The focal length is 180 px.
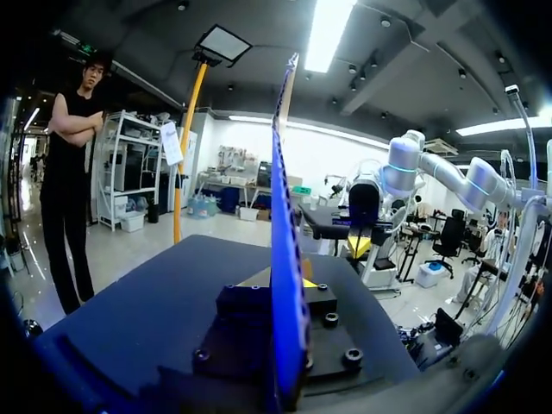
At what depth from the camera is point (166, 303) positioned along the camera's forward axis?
0.971 feet

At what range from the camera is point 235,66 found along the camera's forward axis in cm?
309.1

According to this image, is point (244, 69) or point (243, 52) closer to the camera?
point (243, 52)

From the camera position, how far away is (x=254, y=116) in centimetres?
442.0

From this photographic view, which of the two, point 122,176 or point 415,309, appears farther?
point 122,176

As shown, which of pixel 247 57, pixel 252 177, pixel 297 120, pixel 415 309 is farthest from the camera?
pixel 252 177

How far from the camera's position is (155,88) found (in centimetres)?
271.9

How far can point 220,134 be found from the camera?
4848mm

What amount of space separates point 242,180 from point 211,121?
2.069 metres

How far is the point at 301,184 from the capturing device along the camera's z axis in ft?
15.630

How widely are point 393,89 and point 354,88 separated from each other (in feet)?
2.916

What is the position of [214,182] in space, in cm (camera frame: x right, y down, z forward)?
(-159.2, -50.1, 439.2)

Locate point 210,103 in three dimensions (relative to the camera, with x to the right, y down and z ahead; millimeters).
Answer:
(-1842, -2723, 4280)

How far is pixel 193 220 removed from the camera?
131.53 inches

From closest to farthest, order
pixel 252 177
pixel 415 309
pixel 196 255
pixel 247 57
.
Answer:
pixel 196 255
pixel 415 309
pixel 247 57
pixel 252 177

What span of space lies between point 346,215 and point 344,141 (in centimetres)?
501.7

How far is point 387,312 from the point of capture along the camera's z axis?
1257 millimetres

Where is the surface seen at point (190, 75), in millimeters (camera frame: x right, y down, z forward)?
(-1870, -2720, 2873)

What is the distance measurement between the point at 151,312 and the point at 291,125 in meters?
5.012

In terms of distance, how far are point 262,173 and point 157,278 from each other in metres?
4.136

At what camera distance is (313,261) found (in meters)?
0.657

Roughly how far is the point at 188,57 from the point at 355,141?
4.730m

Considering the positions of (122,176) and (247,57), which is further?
(247,57)
